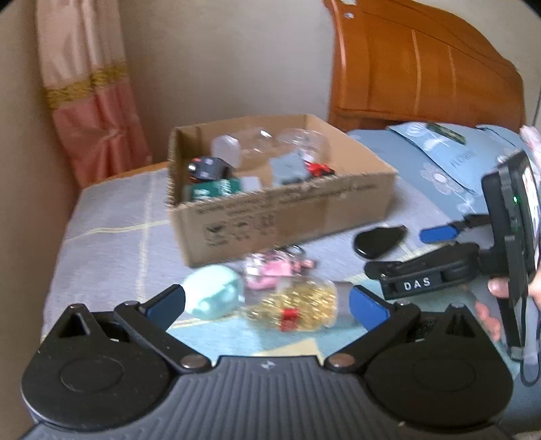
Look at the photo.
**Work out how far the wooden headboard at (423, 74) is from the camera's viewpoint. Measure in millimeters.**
about 754 millimeters

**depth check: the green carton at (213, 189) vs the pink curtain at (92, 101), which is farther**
the pink curtain

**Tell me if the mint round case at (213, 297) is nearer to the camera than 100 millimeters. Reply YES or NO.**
NO

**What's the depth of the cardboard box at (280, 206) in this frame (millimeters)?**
about 236 millimeters

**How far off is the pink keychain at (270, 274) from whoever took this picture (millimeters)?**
about 230 millimeters

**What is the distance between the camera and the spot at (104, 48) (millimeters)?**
about 416 millimeters

